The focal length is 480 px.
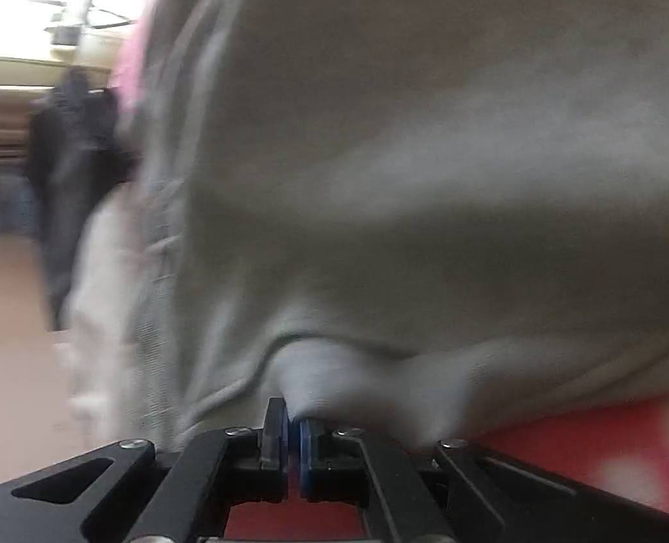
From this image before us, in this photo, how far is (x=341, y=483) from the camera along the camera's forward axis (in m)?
0.091

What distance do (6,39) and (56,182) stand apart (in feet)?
5.041

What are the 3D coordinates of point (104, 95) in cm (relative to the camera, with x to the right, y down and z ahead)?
(-21.6, -17.2, 40.1)

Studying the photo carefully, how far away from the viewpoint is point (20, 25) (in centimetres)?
151.0

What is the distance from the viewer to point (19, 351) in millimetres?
1057

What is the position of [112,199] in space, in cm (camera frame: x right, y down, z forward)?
(-19.3, -6.5, 38.6)

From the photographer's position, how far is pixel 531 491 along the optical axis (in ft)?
0.241

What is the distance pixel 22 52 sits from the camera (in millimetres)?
1379

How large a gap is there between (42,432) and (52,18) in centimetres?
175.4

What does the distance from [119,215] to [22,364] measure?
971mm

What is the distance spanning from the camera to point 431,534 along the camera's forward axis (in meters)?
0.062

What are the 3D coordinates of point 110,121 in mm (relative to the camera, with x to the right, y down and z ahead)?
(-198, -137, 382)

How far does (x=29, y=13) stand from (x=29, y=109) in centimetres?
86.7

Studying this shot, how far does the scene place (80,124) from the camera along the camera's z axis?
0.417 m

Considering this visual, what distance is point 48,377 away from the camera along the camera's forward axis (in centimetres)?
105.6

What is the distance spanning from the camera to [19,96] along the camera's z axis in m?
1.189
